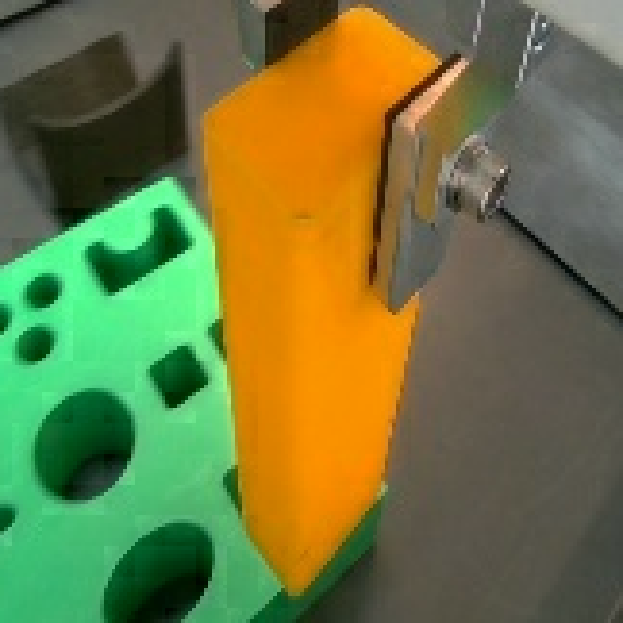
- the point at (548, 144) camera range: 481 mm
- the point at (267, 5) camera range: 129 mm
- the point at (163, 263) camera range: 419 mm
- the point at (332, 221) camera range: 119 mm
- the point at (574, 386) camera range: 413 mm
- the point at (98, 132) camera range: 443 mm
